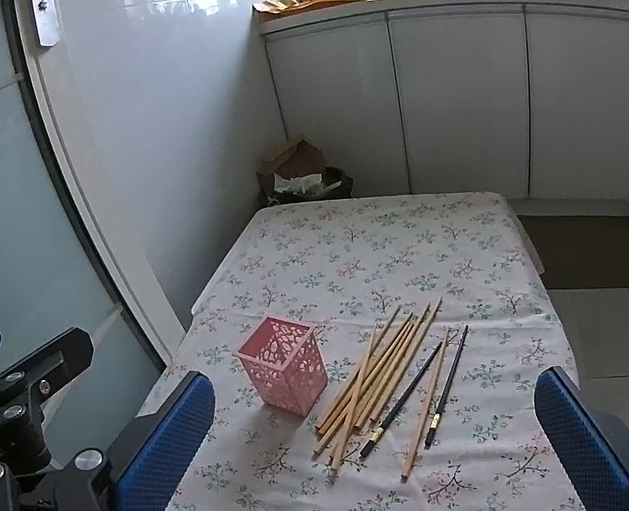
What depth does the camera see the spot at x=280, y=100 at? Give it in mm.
1266 millimetres

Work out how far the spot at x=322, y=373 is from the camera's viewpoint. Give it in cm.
49.8 centimetres

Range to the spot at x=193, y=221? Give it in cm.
90.5 centimetres

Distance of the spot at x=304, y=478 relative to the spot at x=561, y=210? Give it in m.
1.210 metres

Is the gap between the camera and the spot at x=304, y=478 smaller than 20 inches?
yes

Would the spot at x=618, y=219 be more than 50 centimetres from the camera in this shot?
yes

